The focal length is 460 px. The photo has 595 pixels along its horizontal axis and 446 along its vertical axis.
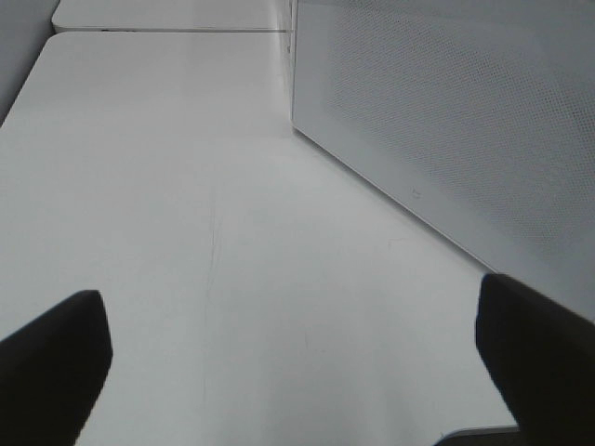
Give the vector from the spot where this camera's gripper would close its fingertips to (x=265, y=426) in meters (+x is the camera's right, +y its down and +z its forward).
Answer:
(-0.021, 0.125, 0.204)

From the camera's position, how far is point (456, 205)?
0.406 metres

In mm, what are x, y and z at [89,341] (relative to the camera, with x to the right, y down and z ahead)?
(-49, 33, 110)

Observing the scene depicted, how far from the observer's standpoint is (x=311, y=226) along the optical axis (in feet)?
1.465

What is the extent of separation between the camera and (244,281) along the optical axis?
0.405 m

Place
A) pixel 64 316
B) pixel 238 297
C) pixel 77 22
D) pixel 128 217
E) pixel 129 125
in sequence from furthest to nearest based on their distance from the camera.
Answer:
pixel 77 22
pixel 129 125
pixel 128 217
pixel 238 297
pixel 64 316

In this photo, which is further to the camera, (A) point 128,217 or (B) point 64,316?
(A) point 128,217

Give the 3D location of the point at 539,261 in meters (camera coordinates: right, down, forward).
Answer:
(0.190, 0.046, 0.360)

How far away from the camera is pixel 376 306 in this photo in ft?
1.277

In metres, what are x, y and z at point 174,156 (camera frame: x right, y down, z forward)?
(-0.136, -0.052, 0.513)

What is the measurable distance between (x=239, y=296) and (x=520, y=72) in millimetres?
271

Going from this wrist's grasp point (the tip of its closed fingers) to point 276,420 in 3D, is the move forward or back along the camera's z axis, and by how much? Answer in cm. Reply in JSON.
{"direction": "forward", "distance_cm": 20.7}

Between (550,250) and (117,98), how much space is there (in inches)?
19.99

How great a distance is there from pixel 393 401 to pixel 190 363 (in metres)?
0.155

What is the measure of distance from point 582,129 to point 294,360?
0.254 m

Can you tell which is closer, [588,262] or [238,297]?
[588,262]

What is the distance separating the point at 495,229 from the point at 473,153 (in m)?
0.072

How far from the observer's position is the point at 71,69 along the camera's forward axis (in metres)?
0.630

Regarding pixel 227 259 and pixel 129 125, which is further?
pixel 129 125

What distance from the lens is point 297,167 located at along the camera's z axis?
19.75 inches

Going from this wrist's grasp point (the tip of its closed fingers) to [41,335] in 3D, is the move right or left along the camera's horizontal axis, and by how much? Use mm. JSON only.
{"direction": "left", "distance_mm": 51}

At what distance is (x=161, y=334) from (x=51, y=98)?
0.376 meters

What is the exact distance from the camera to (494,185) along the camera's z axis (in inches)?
14.03

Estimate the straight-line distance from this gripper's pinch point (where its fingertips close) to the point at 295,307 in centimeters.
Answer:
27.3

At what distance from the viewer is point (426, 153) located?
0.397 m

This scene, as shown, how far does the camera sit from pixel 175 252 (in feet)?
1.398

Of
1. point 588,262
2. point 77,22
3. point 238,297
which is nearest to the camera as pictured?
point 588,262
